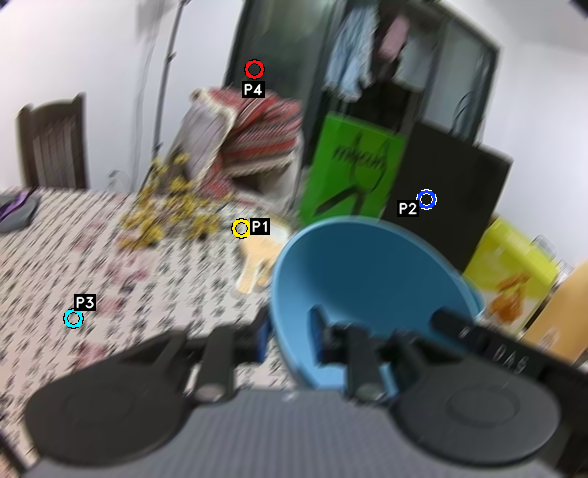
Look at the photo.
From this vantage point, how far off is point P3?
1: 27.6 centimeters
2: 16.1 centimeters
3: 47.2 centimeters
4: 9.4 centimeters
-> 1
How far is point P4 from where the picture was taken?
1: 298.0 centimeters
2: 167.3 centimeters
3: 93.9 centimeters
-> 2
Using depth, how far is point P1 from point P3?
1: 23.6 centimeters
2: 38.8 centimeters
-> 2
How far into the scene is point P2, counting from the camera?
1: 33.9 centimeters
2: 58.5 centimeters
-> 2
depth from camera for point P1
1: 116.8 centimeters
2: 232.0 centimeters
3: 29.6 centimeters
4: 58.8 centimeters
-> 4
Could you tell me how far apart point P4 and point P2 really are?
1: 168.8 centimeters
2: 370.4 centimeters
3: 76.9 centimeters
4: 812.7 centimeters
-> 1
